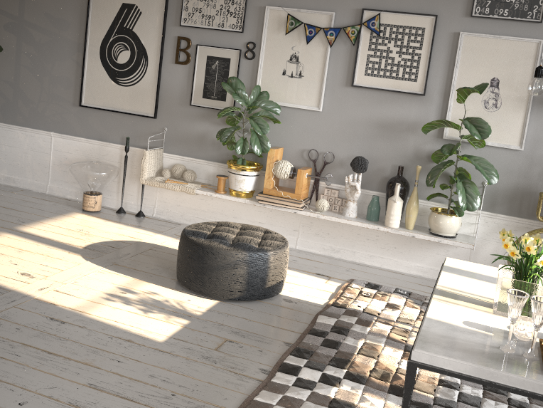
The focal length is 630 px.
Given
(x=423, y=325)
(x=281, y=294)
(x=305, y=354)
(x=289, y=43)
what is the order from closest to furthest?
(x=423, y=325) → (x=305, y=354) → (x=281, y=294) → (x=289, y=43)

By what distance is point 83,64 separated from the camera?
5.73m

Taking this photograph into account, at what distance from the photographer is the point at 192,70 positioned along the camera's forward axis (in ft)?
17.7

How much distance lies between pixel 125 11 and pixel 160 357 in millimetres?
3510

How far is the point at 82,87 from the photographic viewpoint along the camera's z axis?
578cm

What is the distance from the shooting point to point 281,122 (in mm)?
5193

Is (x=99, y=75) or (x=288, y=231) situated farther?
(x=99, y=75)

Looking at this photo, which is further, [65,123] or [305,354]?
[65,123]

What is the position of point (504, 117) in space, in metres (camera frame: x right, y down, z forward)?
(1.71, -0.63, 4.58)

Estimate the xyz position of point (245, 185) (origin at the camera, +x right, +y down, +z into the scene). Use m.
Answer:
(-0.21, -0.15, 5.08)

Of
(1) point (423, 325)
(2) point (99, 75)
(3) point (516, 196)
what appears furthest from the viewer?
(2) point (99, 75)

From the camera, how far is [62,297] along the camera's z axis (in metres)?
3.67

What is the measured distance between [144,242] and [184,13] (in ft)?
6.50

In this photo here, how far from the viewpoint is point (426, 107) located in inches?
188

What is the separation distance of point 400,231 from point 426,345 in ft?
7.82

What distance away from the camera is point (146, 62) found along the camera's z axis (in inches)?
217

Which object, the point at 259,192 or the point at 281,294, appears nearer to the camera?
the point at 281,294

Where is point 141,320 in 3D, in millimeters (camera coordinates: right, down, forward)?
(-712, 633, 3514)

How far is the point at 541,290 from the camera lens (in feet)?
8.82

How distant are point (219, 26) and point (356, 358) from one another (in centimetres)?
311

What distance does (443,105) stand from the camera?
473 centimetres

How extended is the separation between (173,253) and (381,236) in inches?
64.6

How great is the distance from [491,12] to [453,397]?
2.82 m
